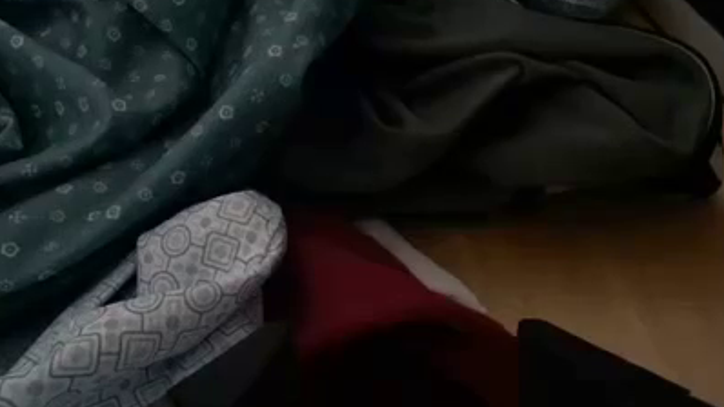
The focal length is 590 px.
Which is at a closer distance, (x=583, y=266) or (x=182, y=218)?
(x=182, y=218)

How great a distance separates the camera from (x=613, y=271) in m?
0.196

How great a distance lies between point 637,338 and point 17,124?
0.599ft

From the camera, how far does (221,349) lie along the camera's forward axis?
4.53 inches

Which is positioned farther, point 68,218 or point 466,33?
point 466,33

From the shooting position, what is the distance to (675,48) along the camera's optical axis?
6.70 inches

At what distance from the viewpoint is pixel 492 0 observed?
0.653ft

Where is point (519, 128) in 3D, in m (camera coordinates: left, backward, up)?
(-0.047, -0.180, 0.022)

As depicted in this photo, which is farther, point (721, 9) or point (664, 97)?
point (721, 9)

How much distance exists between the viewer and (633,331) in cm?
18.0

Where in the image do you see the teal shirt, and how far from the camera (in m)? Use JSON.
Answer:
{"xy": [35, 79], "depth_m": 0.141}

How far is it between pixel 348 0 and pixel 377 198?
2.36 inches

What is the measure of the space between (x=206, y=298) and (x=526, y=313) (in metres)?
0.112

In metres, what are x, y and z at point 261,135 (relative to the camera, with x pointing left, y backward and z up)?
(0.026, -0.152, 0.017)

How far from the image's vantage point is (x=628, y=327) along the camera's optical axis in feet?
0.595

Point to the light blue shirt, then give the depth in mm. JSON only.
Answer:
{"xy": [73, 342], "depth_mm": 101}

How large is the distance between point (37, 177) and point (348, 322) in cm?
8.3

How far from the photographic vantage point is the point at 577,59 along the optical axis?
0.178 meters

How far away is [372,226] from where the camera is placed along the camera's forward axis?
197mm
